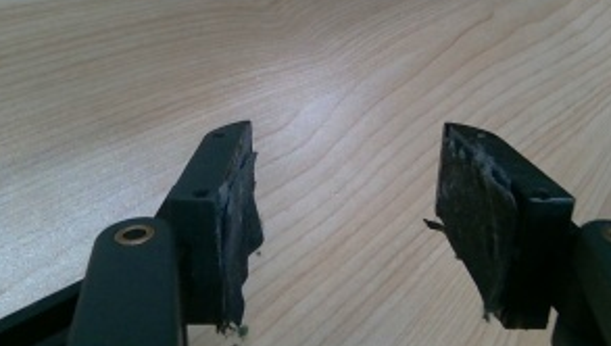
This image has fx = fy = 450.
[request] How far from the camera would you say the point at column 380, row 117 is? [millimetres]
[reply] The depth is 195 mm.
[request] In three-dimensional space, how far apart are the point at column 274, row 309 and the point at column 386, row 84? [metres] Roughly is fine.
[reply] The distance is about 0.11 m.
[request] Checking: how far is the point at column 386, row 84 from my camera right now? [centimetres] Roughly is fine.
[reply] The point at column 386, row 84 sits about 20 cm away.
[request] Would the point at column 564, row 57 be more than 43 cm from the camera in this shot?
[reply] no
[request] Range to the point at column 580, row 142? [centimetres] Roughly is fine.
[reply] It's about 25 cm away.
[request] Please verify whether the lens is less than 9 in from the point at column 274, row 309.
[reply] yes
